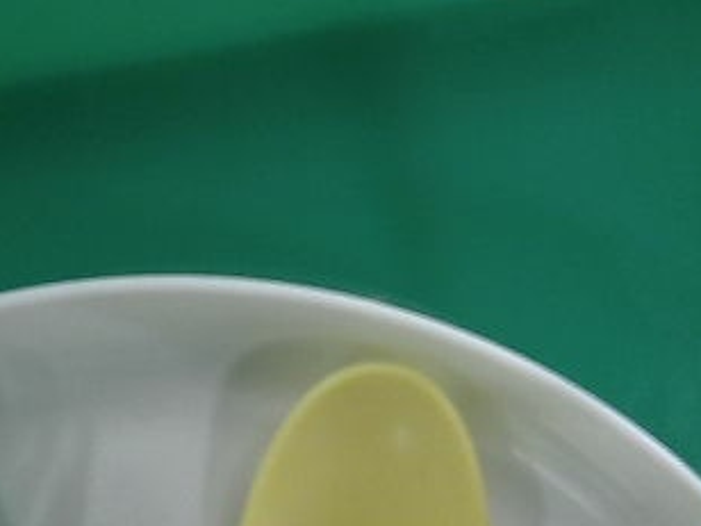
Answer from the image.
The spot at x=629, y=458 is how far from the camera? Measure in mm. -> Close to 129 mm.
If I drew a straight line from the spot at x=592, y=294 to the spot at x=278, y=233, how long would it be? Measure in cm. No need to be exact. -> Straight line: 4 cm.
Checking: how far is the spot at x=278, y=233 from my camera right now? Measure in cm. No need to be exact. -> 15 cm, roughly.
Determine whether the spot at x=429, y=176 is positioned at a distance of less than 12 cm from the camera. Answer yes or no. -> No
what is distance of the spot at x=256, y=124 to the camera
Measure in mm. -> The camera is 146 mm from the spot at x=256, y=124.
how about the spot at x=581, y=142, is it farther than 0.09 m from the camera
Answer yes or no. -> Yes
